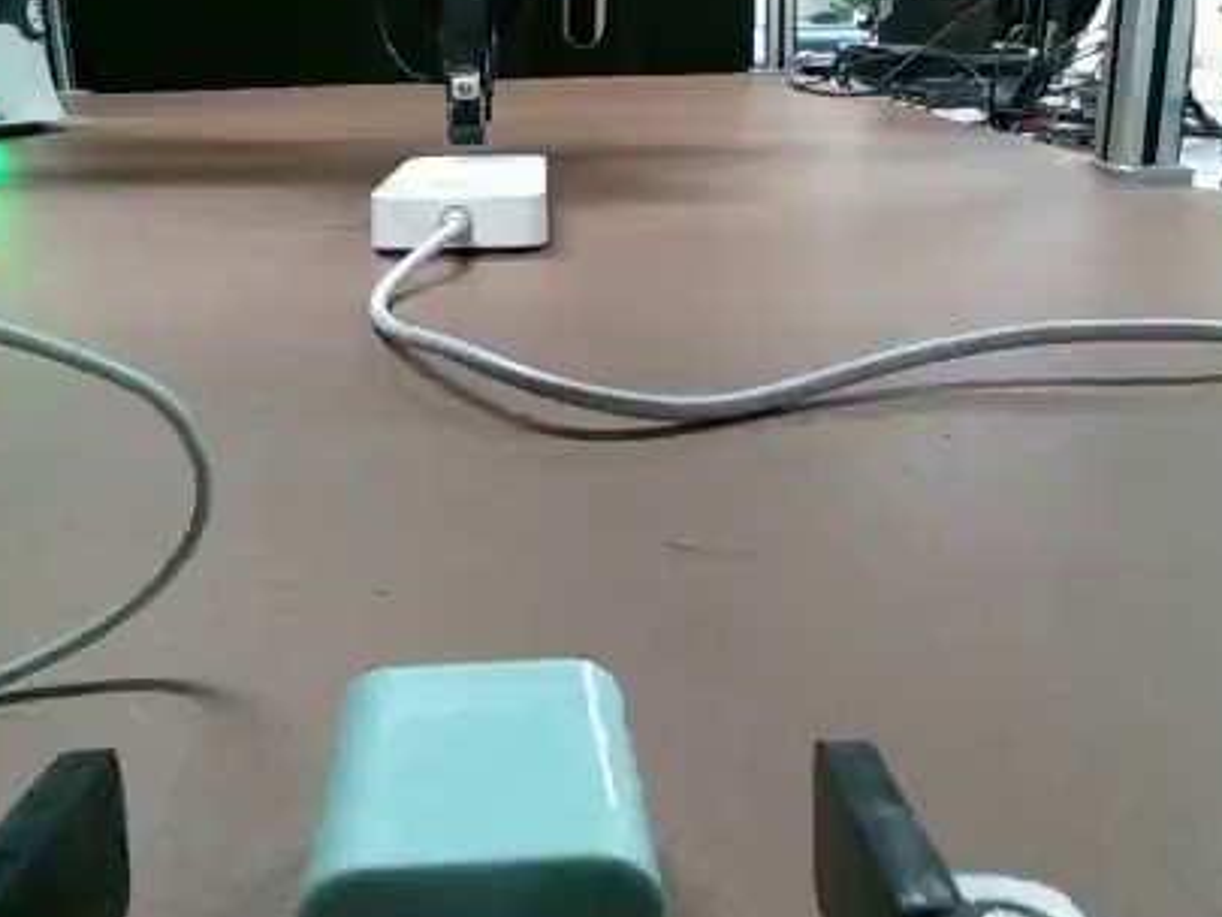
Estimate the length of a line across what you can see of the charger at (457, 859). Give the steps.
Actual span ~ 4.0 cm
Endpoints: (310, 862), (657, 856)
Apparent span = sqrt((657 - 310)**2 + (862 - 856)**2) = 347 px
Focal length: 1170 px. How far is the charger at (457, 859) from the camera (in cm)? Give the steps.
Depth = focal length * actual span / apparent span = 1170 * 4.0 / 347 = 13.5 cm
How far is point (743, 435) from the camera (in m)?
0.33
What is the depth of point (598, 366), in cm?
39.5
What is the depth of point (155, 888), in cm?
16.4
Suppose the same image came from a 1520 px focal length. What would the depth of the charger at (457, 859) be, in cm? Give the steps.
Depth = focal length * actual span / apparent span = 1520 * 4.0 / 347 = 17.5 cm
